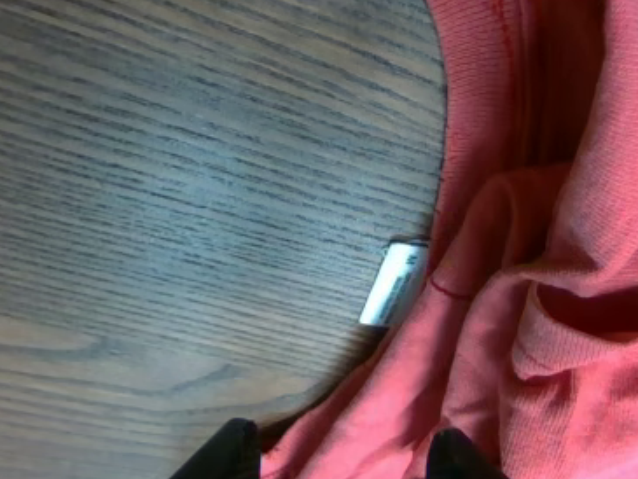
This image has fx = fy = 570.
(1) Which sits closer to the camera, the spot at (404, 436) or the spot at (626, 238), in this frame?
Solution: Should be the spot at (626, 238).
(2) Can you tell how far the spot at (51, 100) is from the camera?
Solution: About 12.8 cm from the camera.
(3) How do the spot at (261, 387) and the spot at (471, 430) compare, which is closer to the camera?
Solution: The closer one is the spot at (471, 430).
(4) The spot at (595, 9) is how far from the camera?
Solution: It's roughly 10.7 cm from the lens.
